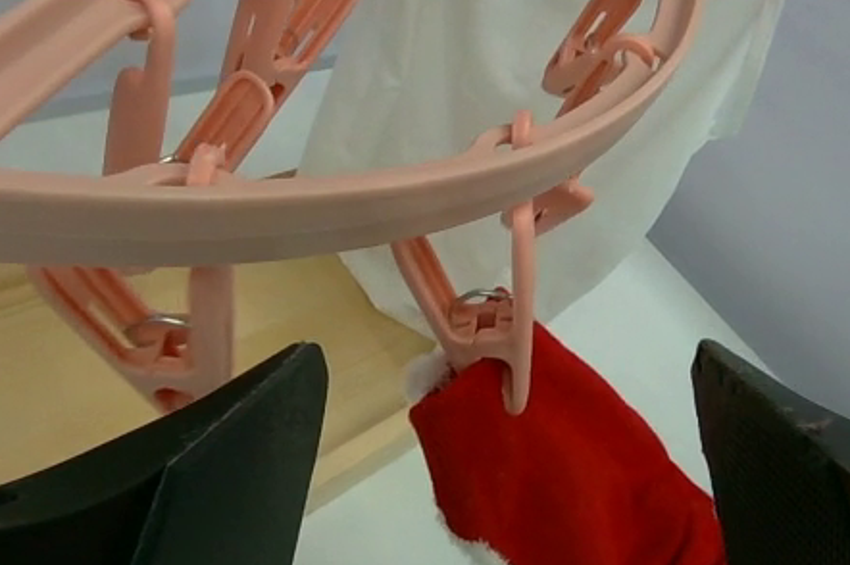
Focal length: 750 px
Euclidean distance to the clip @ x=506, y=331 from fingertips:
17 mm.
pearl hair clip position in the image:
Not visible.
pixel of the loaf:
No loaf visible.
